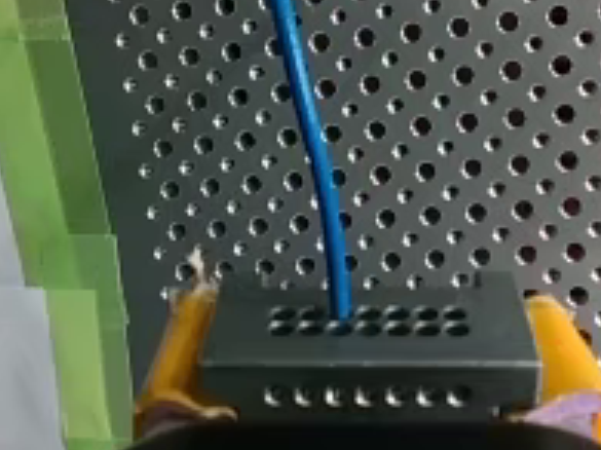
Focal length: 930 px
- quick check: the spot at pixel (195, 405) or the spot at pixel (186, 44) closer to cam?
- The spot at pixel (195, 405)
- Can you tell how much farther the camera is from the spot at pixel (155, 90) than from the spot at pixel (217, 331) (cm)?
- 30.3 centimetres
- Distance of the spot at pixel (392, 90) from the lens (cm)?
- 39.3 centimetres
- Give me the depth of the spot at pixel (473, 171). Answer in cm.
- 39.8 centimetres
